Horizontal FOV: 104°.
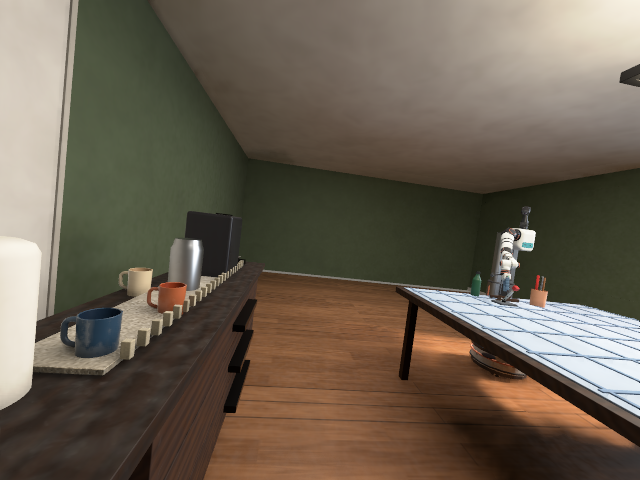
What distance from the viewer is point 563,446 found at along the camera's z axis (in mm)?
1604

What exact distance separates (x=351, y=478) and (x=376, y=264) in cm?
562.2

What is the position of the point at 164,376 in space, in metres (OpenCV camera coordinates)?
(-0.308, 0.271, 0.497)

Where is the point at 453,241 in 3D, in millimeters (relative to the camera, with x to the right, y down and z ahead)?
(3656, 41, 6867)

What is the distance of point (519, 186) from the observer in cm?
567.4

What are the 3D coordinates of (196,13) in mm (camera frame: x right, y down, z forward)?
(-939, -1723, 1907)

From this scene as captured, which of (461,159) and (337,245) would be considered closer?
(461,159)

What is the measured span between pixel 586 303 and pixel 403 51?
5.143m

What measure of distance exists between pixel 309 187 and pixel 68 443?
6.219 metres

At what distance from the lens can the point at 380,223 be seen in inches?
260.12

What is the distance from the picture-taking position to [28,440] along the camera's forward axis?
335 mm

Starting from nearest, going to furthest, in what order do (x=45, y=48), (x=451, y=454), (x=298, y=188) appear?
(x=45, y=48)
(x=451, y=454)
(x=298, y=188)

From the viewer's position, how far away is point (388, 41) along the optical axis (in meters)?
1.949

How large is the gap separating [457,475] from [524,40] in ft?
9.167

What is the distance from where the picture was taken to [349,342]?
8.991 feet

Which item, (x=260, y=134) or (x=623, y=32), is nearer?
(x=623, y=32)

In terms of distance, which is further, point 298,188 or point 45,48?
point 298,188

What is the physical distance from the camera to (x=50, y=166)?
1.165m

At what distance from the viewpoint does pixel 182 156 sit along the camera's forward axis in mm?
2681

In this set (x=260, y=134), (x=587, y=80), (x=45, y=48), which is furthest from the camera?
(x=260, y=134)

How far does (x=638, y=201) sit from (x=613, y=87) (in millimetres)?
2867

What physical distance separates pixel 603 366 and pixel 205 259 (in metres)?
1.801

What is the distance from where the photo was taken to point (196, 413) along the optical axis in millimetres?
652
